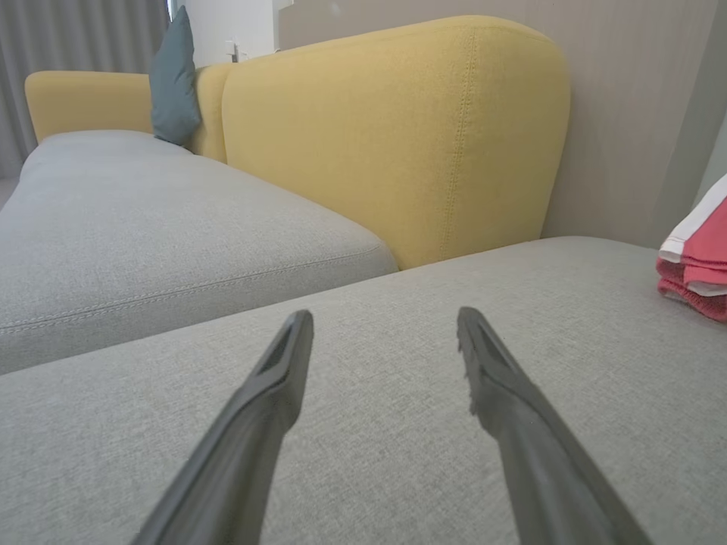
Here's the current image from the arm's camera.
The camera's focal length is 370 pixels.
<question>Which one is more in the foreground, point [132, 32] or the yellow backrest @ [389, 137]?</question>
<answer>The yellow backrest @ [389, 137]</answer>
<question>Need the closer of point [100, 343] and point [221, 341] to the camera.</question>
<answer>Point [221, 341]</answer>
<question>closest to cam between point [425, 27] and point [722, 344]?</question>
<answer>Point [722, 344]</answer>
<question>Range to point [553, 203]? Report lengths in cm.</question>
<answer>73.0 centimeters</answer>
